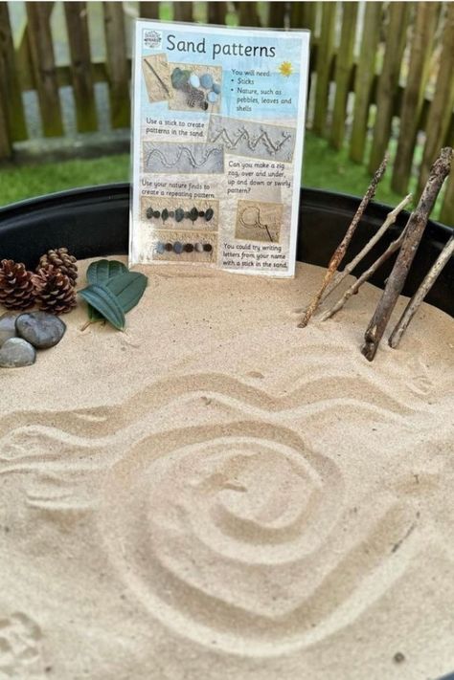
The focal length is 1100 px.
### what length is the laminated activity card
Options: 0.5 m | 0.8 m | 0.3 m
0.3 m

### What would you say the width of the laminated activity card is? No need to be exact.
0.2 m

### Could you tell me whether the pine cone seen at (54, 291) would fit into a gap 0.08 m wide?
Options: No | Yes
Yes

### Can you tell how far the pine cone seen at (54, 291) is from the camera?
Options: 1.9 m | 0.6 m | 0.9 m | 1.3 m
1.3 m

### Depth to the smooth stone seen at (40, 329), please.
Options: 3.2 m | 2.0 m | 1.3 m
1.3 m

